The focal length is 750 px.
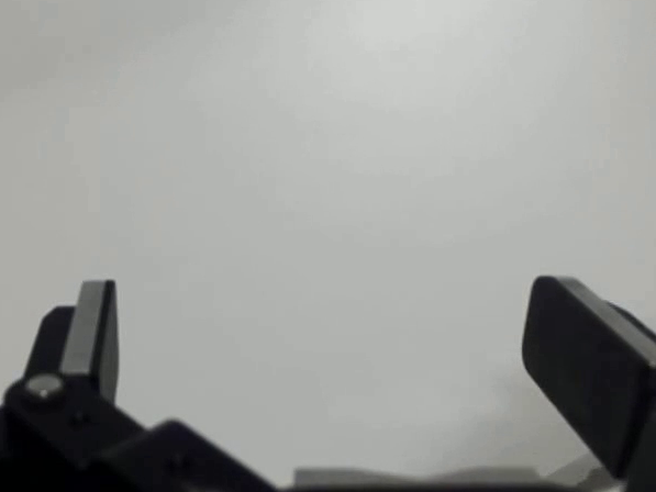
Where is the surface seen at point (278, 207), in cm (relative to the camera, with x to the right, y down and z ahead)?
(-2.2, -1.7, 32.6)

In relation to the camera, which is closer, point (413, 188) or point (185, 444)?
point (185, 444)

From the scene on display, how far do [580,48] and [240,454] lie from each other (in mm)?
219

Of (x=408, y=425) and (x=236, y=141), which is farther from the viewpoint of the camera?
(x=236, y=141)

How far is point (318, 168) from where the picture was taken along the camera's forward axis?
0.33m

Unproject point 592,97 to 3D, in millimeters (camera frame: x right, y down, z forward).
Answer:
(105, -61, 333)

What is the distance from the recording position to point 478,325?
316 mm

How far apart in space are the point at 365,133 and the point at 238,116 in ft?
0.18

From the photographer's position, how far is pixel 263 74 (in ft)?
1.11

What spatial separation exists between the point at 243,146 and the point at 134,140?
5.0 cm

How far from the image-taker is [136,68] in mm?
339

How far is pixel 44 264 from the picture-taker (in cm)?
32.2

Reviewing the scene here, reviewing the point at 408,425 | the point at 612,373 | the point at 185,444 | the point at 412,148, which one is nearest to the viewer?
the point at 185,444

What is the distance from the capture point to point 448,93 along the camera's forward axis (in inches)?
13.18

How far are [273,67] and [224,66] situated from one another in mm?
22

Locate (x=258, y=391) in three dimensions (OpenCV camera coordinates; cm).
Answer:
(-2.9, 6.0, 31.1)

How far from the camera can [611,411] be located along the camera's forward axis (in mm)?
142

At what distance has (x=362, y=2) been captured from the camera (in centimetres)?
34.4

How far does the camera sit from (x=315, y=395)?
311mm

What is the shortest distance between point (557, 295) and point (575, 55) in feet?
0.67

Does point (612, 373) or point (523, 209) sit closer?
point (612, 373)

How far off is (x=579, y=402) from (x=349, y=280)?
0.17m

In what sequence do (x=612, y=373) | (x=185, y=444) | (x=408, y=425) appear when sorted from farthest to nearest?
1. (x=408, y=425)
2. (x=612, y=373)
3. (x=185, y=444)
